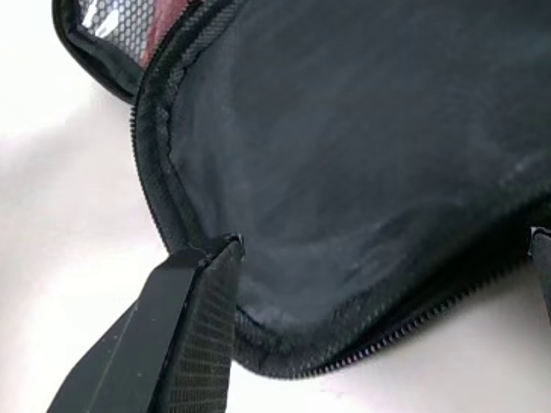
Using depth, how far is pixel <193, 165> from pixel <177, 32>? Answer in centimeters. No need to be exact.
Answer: 5 cm
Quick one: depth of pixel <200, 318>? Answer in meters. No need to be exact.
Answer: 0.08 m
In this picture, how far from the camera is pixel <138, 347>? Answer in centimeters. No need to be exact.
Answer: 7 cm
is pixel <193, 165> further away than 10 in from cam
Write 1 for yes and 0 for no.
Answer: 0
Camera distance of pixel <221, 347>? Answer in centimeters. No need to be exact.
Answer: 9 cm
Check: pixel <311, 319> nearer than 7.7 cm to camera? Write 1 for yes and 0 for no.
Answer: 0
